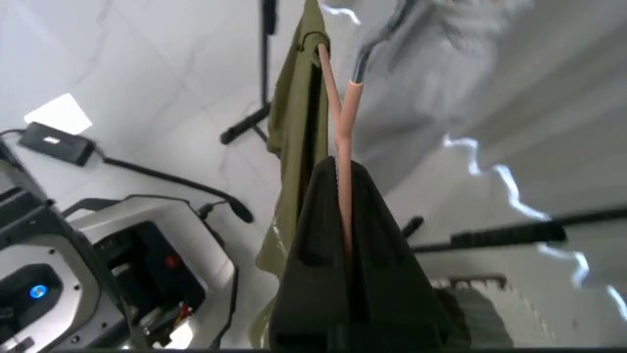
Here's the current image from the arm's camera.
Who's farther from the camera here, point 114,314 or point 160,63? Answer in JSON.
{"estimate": "point 160,63"}

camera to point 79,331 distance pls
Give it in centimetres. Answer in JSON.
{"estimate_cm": 38}

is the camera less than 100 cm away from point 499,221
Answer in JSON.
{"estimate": false}

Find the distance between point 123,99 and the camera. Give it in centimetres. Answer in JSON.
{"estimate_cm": 122}

